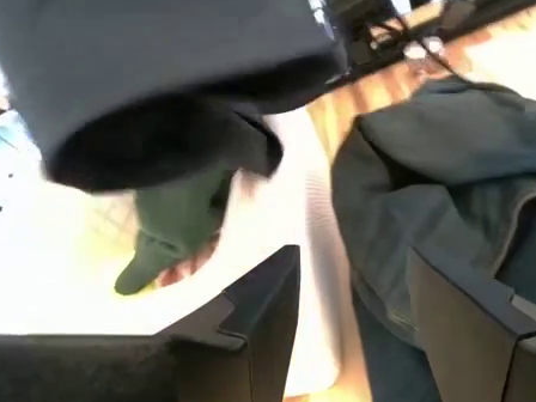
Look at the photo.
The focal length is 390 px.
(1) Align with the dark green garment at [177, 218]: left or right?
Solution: Left.
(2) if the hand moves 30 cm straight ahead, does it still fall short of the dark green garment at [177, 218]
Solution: No.
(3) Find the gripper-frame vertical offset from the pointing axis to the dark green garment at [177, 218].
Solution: Down 8.1 cm.
